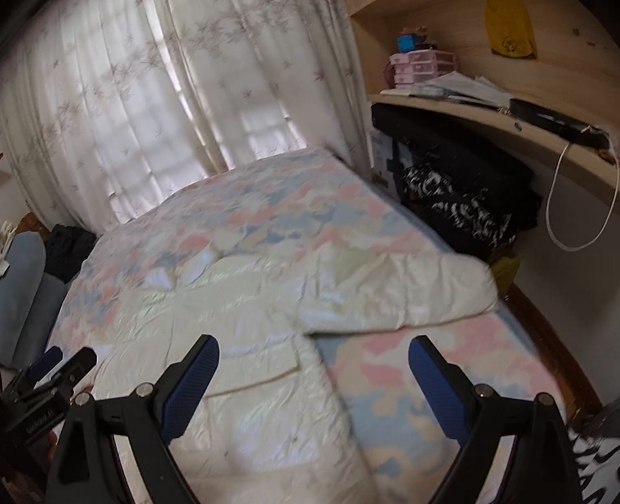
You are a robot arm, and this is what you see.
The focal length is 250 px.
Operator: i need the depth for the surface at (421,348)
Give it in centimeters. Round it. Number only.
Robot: 9
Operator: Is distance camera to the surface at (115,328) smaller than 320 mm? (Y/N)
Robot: N
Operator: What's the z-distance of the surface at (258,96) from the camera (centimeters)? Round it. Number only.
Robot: 115
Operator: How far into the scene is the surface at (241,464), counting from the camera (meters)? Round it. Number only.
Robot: 0.24
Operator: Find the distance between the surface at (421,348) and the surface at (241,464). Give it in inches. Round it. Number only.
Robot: 12
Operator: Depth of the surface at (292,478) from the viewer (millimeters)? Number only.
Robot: 213
